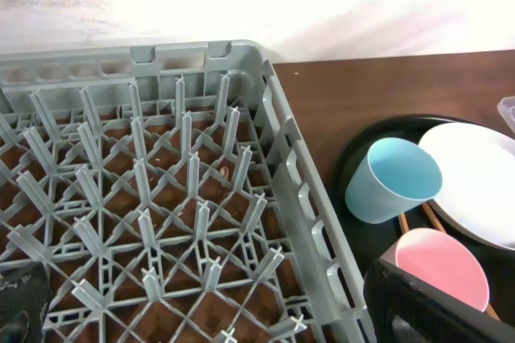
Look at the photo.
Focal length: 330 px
whats the distance to the blue cup at (x=393, y=179) from the gripper fingers
In m, please. Format: JSON

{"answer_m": 0.348}

